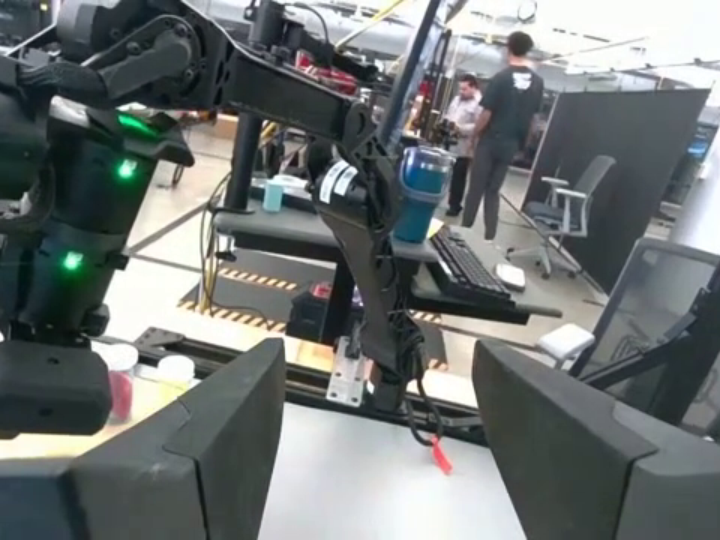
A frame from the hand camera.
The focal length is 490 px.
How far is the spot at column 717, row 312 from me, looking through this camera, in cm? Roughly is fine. 60
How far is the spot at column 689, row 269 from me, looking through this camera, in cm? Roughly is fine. 158
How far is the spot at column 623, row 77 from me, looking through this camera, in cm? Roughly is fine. 457
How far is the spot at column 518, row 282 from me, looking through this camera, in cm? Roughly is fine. 115
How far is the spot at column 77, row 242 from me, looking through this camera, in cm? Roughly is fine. 25
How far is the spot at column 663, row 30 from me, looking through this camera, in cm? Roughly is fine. 425
